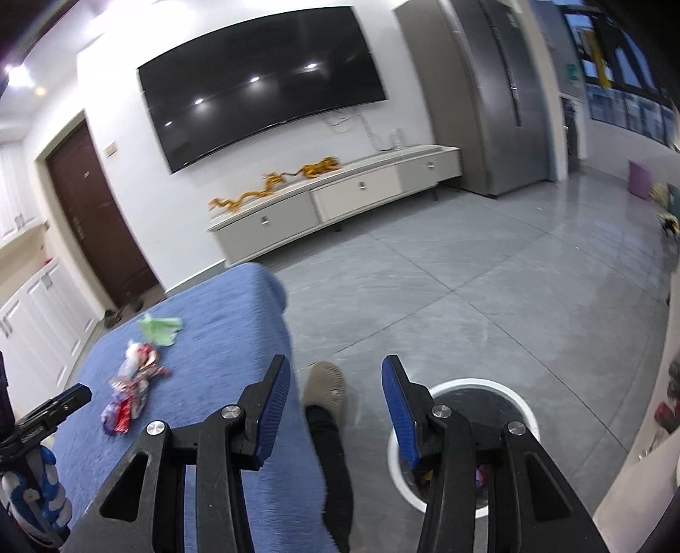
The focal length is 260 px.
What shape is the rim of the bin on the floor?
round

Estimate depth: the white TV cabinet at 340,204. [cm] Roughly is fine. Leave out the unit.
157

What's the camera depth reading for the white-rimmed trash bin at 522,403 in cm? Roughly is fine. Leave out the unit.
33

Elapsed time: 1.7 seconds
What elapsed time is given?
1.7 seconds

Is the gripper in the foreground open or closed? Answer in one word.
open

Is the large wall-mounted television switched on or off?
switched off

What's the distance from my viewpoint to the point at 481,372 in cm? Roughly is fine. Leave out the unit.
68

